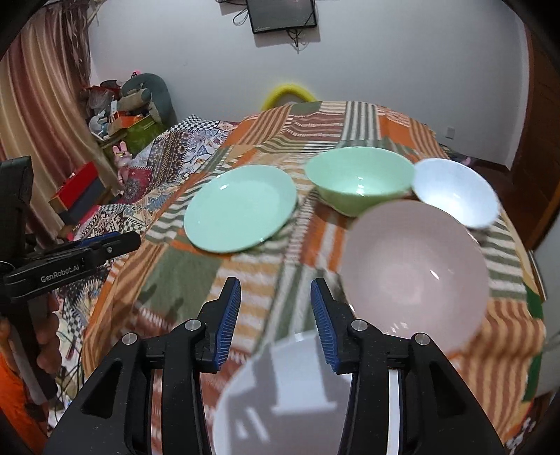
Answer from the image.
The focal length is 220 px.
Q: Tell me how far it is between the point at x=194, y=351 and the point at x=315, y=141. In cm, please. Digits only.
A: 53.7
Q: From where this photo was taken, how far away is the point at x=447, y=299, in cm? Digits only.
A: 15.5
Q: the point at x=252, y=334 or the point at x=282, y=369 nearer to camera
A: point at x=282, y=369
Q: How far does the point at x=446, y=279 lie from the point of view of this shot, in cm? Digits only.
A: 16.6
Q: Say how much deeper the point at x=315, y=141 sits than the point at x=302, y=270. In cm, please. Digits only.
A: 28.9
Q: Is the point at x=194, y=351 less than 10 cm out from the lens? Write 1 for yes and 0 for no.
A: 1
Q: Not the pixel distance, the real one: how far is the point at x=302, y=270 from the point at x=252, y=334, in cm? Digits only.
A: 8.3
